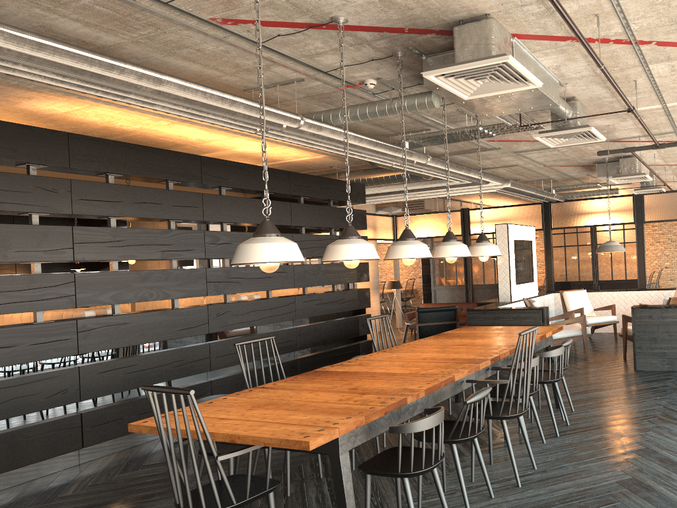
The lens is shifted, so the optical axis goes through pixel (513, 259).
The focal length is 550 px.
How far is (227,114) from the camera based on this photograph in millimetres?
4139

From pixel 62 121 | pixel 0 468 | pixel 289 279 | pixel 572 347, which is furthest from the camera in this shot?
pixel 572 347

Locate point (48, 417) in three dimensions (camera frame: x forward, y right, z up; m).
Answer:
(4.36, -3.68, -1.25)

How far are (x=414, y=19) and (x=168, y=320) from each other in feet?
12.5

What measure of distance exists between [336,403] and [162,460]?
267 cm

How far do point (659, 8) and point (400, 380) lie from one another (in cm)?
292

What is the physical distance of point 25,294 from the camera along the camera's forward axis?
421 cm

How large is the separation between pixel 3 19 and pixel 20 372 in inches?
101

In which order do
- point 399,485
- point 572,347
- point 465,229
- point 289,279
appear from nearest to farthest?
1. point 399,485
2. point 289,279
3. point 572,347
4. point 465,229

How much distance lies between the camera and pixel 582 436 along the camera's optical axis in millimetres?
4607

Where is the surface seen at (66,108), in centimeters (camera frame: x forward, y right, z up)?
(504, -410, 138)

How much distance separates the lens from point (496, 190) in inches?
377

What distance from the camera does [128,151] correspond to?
498 cm

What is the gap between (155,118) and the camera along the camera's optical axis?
18.0ft

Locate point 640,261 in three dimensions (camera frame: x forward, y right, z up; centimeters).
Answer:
(1121, 260, -4)

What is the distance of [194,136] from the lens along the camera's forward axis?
6282 mm

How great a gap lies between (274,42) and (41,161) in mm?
2256

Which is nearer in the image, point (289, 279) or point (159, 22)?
point (159, 22)

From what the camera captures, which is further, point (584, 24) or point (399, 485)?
point (584, 24)

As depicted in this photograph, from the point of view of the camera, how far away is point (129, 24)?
3.43m

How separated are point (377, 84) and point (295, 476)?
324cm

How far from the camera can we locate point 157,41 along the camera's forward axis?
370 cm

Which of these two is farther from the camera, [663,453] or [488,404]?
[663,453]
